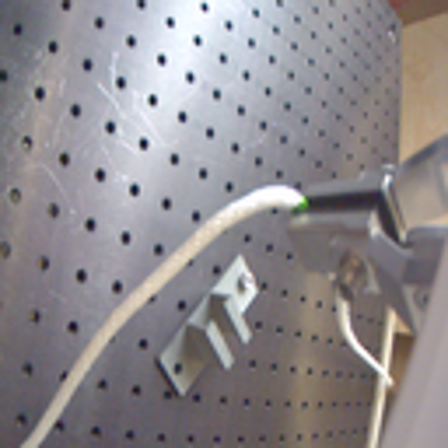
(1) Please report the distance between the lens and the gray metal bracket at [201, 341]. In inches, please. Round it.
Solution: About 10 inches.
